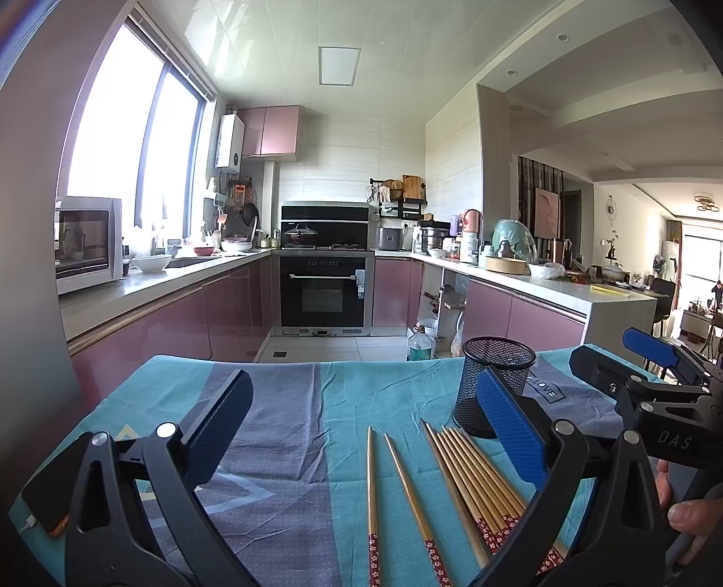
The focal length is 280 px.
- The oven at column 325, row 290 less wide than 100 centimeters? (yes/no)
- Yes
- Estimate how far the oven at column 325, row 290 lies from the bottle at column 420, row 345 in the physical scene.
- About 98 centimeters
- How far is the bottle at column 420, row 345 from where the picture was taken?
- About 183 centimeters
